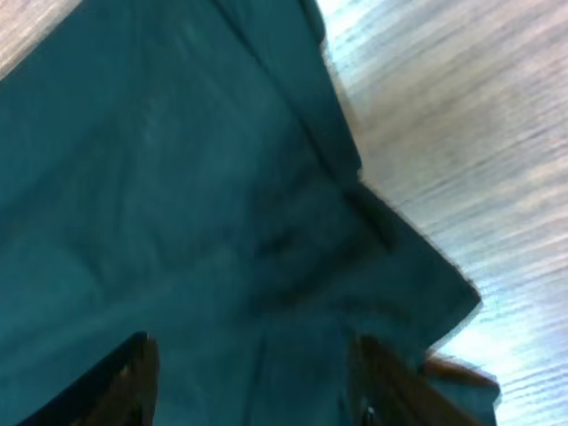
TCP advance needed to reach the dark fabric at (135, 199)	9.8 centimetres
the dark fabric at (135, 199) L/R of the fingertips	left
